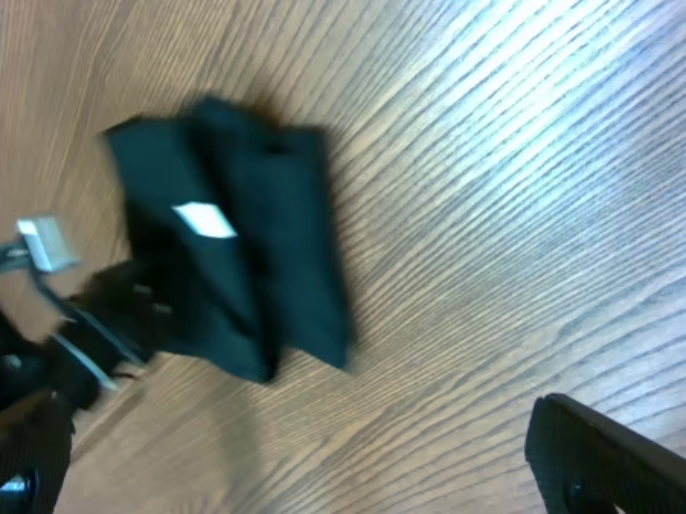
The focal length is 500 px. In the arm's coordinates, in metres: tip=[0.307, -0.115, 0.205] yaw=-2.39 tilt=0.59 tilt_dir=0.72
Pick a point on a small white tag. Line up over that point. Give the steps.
Small white tag: pixel (203, 217)
Going straight down, the gripper lands at: (531, 170)
Error right in the image ~ -0.212 m
Error up in the image ~ -0.064 m
Image right, in the arm's axes = (cos(yaw), sin(yaw)) = (cos(-2.39), sin(-2.39)) = (-0.731, -0.683)
Image up, in the arm's axes = (-sin(yaw), cos(yaw)) = (0.683, -0.731)
Move = error right * image right + error up * image up = -0.212 * (-0.731, -0.683) + (-0.064) * (0.683, -0.731) = (0.111, 0.192) m
Target = tip + move = (0.307, -0.115) + (0.111, 0.192) = (0.418, 0.077) m
Distance to move = sqrt(0.111**2 + 0.192**2) = 0.222 m
Lined up to begin with (within 0.02 m)? 0.222 >= 0.02, so no
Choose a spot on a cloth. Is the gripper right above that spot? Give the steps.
Cloth: pixel (223, 176)
Going straight down, the gripper lands at: (531, 170)
Error right in the image ~ -0.204 m
Error up in the image ~ -0.035 m
Image right, in the arm's axes = (cos(yaw), sin(yaw)) = (cos(-2.39), sin(-2.39)) = (-0.731, -0.683)
Image up, in the arm's axes = (-sin(yaw), cos(yaw)) = (0.683, -0.731)
Move = error right * image right + error up * image up = -0.204 * (-0.731, -0.683) + (-0.035) * (0.683, -0.731) = (0.125, 0.165) m
Target = tip + move = (0.307, -0.115) + (0.125, 0.165) = (0.432, 0.050) m
Distance to move = sqrt(0.125**2 + 0.165**2) = 0.207 m
Lined up (within 0.02 m)? 0.207 >= 0.02, so no
